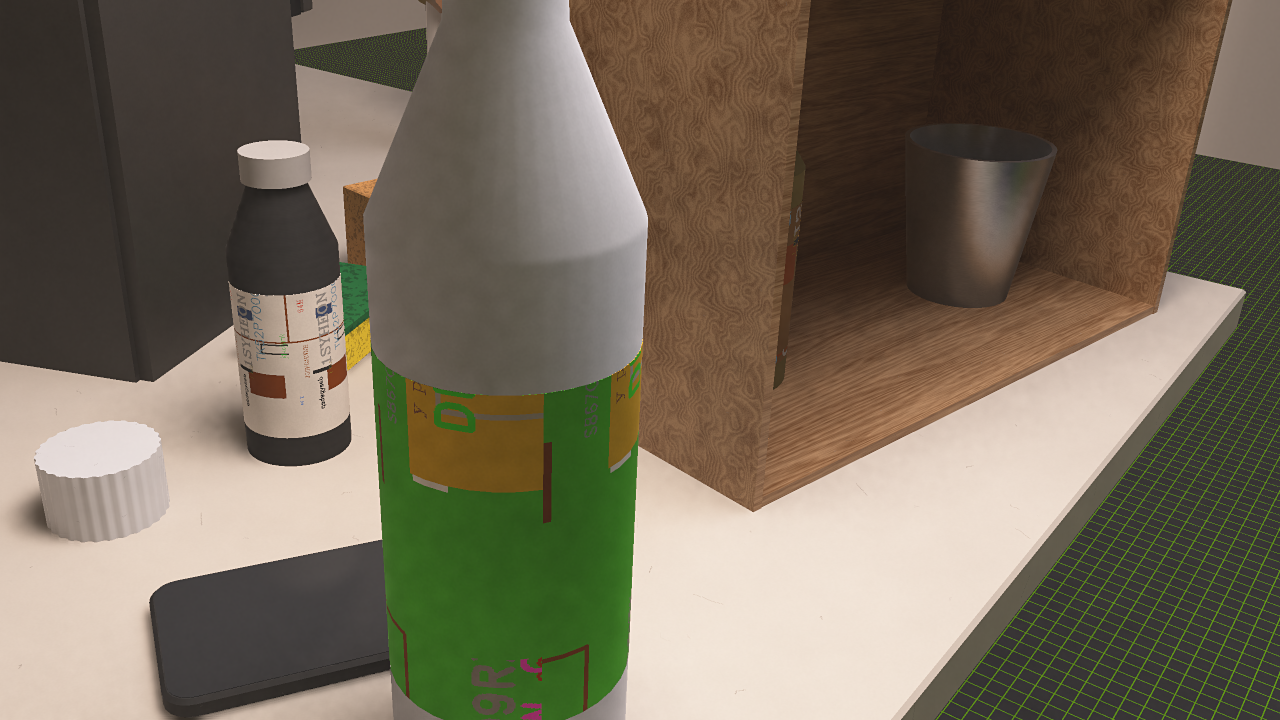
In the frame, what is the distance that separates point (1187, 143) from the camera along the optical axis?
731 millimetres

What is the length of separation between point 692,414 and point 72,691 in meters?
0.274

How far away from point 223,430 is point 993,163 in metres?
0.449

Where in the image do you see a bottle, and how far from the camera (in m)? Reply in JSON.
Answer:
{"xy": [287, 311], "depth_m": 0.530}

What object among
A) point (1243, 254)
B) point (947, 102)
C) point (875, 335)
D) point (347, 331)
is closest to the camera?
point (347, 331)

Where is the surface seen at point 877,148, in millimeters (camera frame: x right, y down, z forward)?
(164, -146, 836)

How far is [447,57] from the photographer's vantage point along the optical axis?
0.295 meters

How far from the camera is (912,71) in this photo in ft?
2.732

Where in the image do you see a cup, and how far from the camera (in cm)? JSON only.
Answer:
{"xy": [970, 209], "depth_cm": 72.2}

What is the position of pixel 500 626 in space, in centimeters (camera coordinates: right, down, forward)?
(-3.9, 7.4, 33.9)

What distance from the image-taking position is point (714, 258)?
518 millimetres

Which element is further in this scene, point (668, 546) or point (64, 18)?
point (64, 18)

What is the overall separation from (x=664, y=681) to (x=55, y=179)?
1.280 feet

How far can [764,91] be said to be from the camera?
47.3 cm

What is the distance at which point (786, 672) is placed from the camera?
445 millimetres

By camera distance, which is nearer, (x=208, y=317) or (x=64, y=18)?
(x=64, y=18)

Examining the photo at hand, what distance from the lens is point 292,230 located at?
521 millimetres

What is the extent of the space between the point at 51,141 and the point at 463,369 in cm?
38.2

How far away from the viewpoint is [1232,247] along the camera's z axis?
369.2 centimetres
